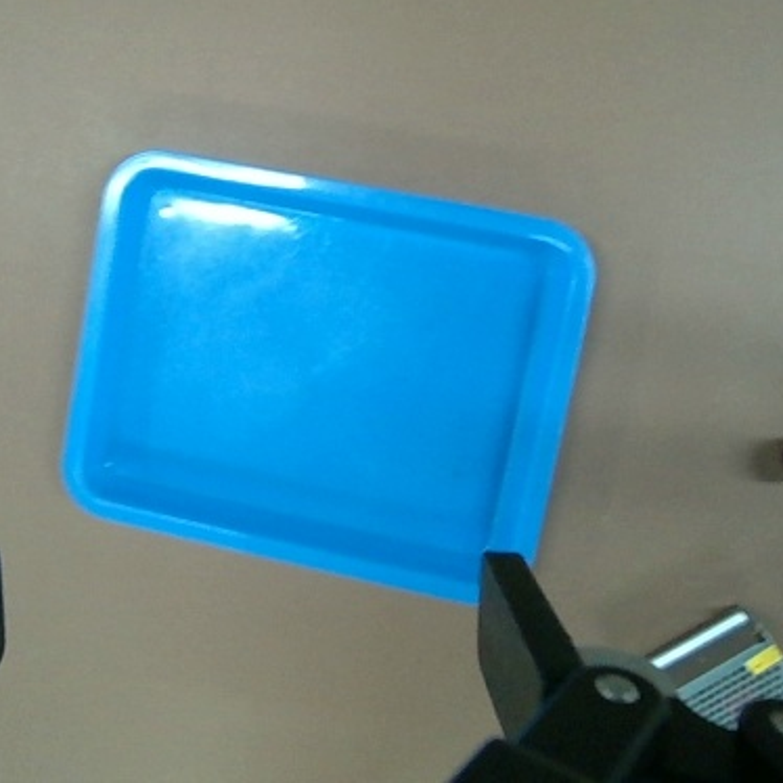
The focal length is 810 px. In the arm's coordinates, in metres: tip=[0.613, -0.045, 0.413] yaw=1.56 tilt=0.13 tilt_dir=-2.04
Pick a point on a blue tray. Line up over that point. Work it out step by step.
Blue tray: at (323, 375)
Going straight down, the gripper lands at: (346, 358)
Offset right in the image ≈ -0.017 m
Offset up in the image ≈ -0.013 m
Image right, in the arm's axes = (cos(yaw), sin(yaw)) = (cos(1.56), sin(1.56)) = (0.011, 1.000)
Image up, in the arm's axes = (-sin(yaw), cos(yaw)) = (-1.000, 0.011)
Move = offset right × image right + offset up × image up = -0.017 × (0.011, 1.000) + (-0.013) × (-1.000, 0.011) = (0.013, -0.017) m
Goal = tip + move = (0.613, -0.045) + (0.013, -0.017) = (0.626, -0.062) m
Distance to move = √(0.013² + (-0.017)²) = 0.021 m
Lined up to begin with (within 0.02 m)? 0.021 ≥ 0.02, so no
